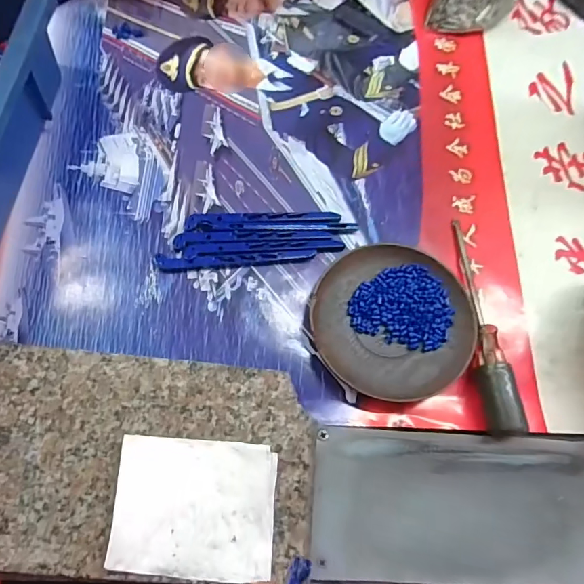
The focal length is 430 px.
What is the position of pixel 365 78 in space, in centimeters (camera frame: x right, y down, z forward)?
(6.0, -18.6, 41.5)

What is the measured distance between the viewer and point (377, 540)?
0.269 meters

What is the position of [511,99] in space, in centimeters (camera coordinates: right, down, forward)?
(19.0, -16.8, 43.2)

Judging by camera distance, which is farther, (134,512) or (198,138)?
(198,138)

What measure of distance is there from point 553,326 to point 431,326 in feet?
0.327

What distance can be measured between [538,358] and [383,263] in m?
0.134

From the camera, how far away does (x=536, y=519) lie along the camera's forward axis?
289 millimetres

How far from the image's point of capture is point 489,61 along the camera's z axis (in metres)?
0.446

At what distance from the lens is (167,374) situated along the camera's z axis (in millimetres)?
270

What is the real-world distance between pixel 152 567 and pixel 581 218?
1.366ft

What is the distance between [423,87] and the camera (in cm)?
42.1

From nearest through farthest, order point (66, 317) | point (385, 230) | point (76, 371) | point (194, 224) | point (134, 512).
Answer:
point (134, 512)
point (76, 371)
point (66, 317)
point (194, 224)
point (385, 230)

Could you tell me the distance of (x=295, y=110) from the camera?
0.394 meters

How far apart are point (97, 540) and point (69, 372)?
0.103m

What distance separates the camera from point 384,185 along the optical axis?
0.378 m

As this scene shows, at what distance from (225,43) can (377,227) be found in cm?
21.7

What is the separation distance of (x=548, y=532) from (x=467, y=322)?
0.143 meters

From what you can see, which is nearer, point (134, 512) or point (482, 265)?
point (134, 512)

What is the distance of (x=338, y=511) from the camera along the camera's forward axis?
0.272 meters

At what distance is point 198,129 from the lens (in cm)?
37.2

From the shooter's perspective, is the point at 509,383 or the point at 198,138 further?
the point at 198,138

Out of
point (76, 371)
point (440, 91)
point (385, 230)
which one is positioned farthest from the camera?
point (440, 91)

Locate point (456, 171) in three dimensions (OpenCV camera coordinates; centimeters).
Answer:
(13.4, -9.8, 39.5)
